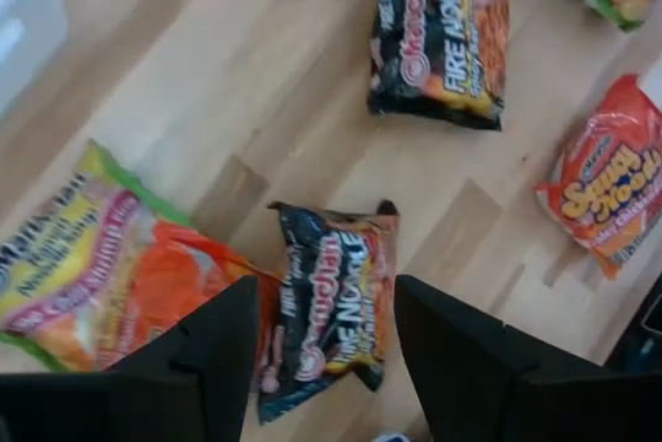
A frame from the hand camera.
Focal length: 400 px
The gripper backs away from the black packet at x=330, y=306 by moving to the left.
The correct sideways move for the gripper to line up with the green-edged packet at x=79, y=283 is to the left.
